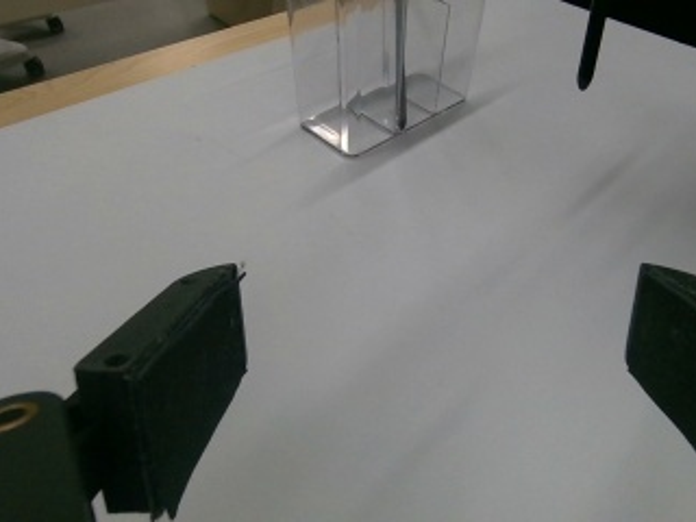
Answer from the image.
As for the spot at column 244, row 442 and the spot at column 64, row 85, the farther away is the spot at column 64, row 85.
Of the spot at column 70, row 68 and the spot at column 588, row 292, the one with the larger depth is the spot at column 70, row 68.
In camera coordinates, the spot at column 455, row 129 has a depth of 0.34 m.
